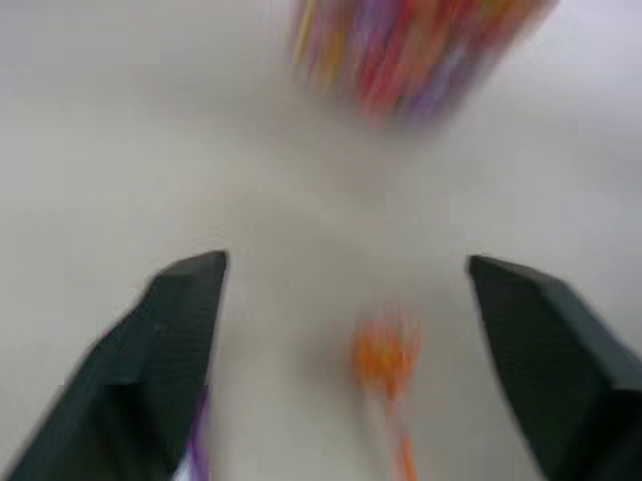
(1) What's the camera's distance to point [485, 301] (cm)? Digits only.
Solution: 9.5
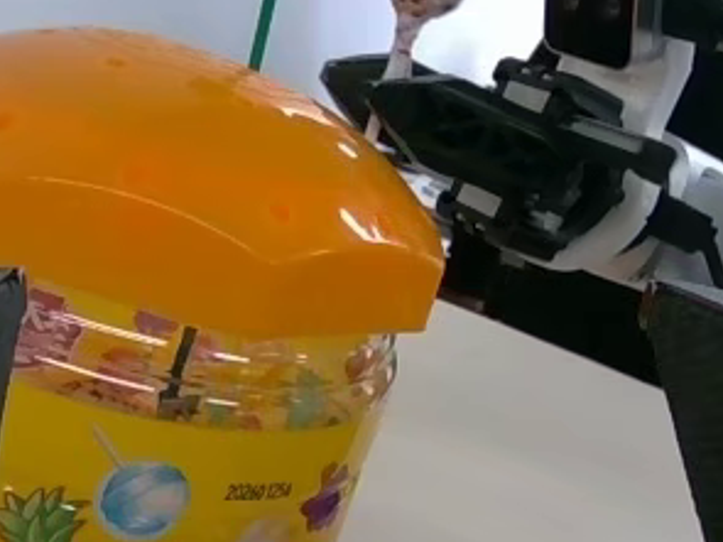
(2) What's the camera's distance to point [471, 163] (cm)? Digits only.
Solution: 31.4
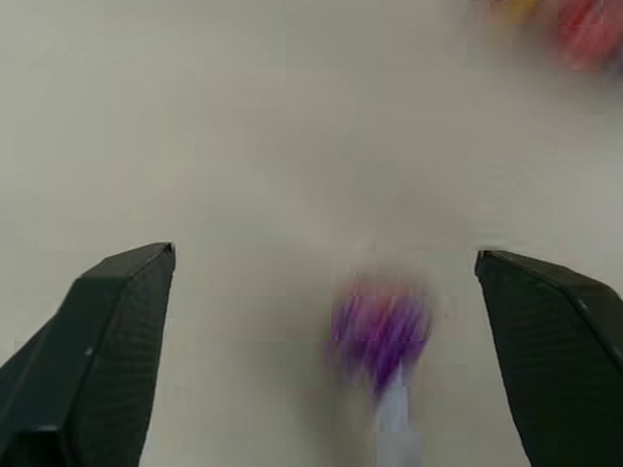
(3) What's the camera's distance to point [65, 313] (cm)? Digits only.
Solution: 6.7
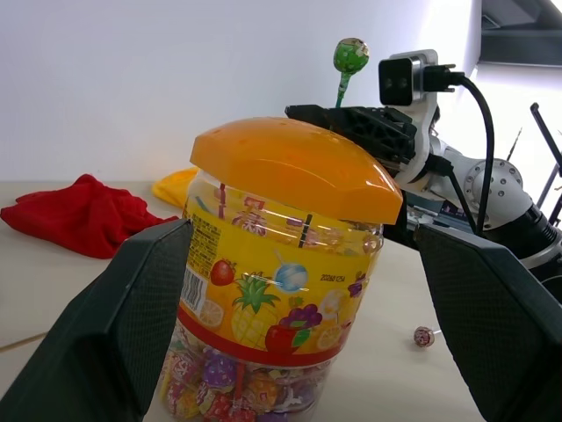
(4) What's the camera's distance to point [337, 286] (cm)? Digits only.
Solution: 17.9
